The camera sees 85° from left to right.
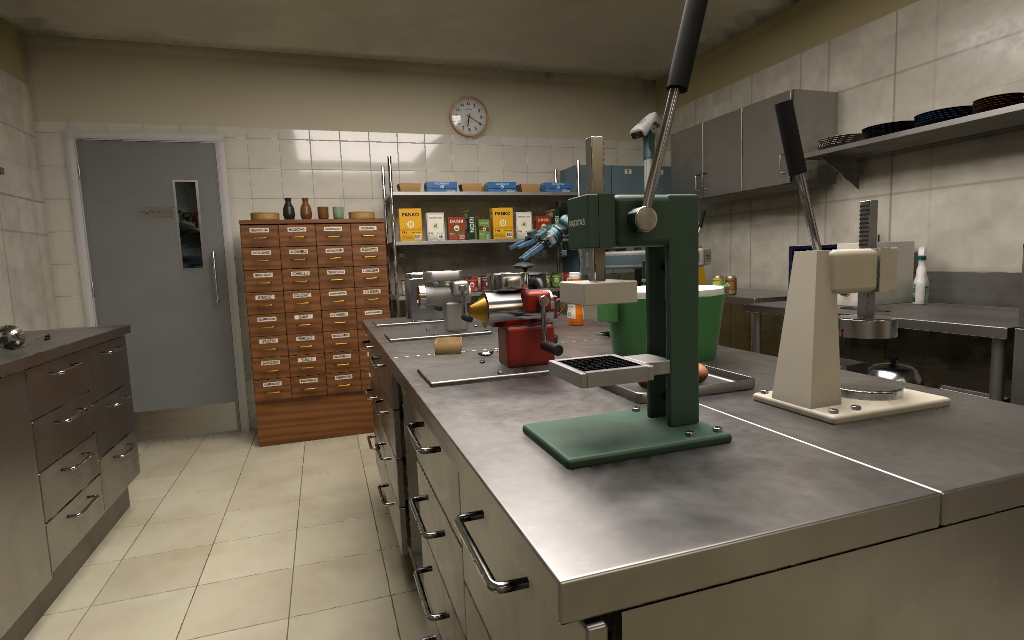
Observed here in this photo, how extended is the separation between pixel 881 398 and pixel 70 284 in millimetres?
4350

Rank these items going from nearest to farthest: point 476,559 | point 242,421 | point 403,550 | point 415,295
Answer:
point 476,559 < point 403,550 < point 415,295 < point 242,421

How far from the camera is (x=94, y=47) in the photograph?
351.8cm

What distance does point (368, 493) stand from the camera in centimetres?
283.6

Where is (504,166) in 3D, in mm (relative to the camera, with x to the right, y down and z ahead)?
(-59, -1206, 4428)

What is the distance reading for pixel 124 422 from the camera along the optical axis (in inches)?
103.49

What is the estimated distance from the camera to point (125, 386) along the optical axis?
267.6cm

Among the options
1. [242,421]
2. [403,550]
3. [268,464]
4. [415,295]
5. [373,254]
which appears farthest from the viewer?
[242,421]

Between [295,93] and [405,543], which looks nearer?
[405,543]

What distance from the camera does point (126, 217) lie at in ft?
11.990

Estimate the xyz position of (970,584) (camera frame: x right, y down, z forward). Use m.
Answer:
(0.512, 0.296, 0.630)

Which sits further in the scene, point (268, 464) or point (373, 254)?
point (373, 254)

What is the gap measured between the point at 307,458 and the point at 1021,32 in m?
4.034

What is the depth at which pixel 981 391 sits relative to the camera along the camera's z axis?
88.45 inches

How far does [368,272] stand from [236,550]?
1904 millimetres

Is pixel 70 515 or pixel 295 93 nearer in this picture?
pixel 70 515

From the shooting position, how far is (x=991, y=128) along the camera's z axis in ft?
7.864

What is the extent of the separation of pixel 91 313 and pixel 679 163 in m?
4.058

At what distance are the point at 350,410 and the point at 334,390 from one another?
18.1 cm

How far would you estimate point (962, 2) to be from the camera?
251.9cm

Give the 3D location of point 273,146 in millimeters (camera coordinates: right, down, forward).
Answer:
(-1647, -1198, 3891)

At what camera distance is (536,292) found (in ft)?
4.160

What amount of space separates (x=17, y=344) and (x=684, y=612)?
2.310m
